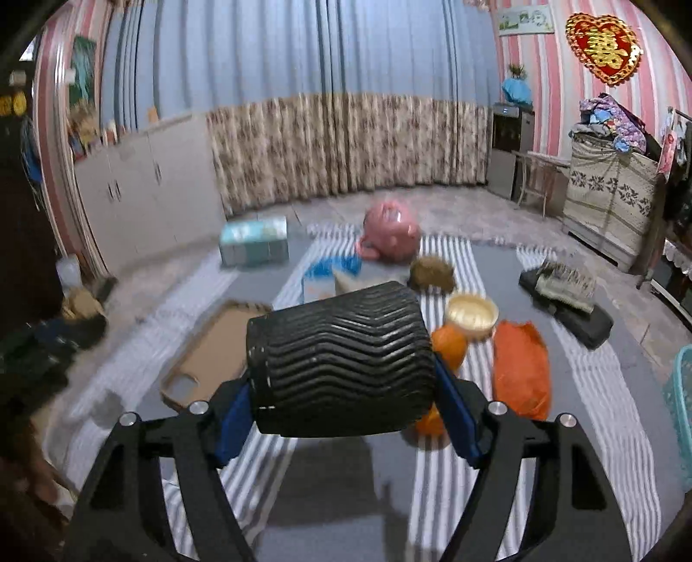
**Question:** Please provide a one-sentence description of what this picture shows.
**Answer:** A black ribbed object is positioned between the fingers of a gripper, above a grey and white striped cloth with various items on it, in a room with striped walls and curtains.

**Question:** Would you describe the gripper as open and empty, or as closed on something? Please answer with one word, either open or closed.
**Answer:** Closed

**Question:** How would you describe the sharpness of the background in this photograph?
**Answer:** The background appears somewhat soft and blurred.

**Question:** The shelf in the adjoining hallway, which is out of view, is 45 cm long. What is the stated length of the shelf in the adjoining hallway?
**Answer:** The shelf in the adjoining hallway is stated to be 45 cm long.

**Question:** Where along the depth axis is the black ribbed plastic cup at <341, 359>, counting from the camera in millimeters?
**Answer:** 93

